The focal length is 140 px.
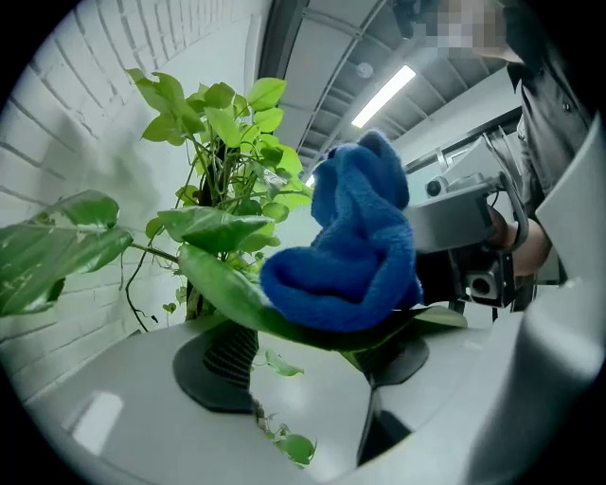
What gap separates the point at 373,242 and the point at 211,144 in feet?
1.542

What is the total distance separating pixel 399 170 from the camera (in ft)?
0.230

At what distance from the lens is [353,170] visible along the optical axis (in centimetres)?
7.0

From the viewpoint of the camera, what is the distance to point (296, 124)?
1.945m

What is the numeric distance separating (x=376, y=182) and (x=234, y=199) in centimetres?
37.1

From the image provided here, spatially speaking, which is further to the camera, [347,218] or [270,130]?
[270,130]

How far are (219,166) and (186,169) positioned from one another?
1.680 feet

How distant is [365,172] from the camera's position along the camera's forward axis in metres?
0.071

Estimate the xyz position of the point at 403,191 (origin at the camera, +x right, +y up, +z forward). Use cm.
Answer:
(6.1, 2.9, 7.3)

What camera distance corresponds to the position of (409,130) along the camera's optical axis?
6.012ft

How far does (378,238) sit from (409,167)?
2938 millimetres

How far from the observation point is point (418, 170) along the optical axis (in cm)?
194.4

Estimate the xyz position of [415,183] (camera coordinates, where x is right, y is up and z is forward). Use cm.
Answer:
(195.6, 98.5, 199.5)

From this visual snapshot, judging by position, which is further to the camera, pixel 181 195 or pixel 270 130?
pixel 270 130

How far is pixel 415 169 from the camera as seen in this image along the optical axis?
6.464ft

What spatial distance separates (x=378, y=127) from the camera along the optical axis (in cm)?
202.0

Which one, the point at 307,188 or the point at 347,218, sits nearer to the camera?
the point at 347,218

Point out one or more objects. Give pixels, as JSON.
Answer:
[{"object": "low leaf", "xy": [228, 288]}, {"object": "blue cloth", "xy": [349, 256]}]
